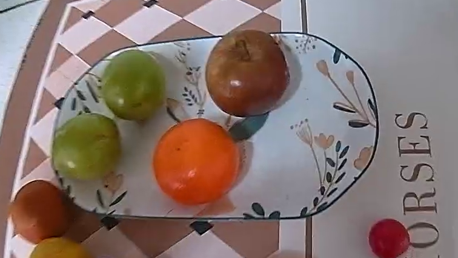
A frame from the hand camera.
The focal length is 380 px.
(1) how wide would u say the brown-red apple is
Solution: The brown-red apple measures 6.0 centimetres across.
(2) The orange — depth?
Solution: From where the picture was taken, the orange is about 24.5 centimetres away.
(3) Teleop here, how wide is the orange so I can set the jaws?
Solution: The orange measures 6.2 centimetres across.
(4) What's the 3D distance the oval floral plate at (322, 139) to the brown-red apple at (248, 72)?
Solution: Straight-line distance, the oval floral plate to the brown-red apple: 7.9 centimetres.
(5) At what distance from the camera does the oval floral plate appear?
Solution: From where the picture was taken, the oval floral plate is about 28.9 centimetres away.
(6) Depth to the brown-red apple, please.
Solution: The depth at the brown-red apple is 25.7 centimetres.
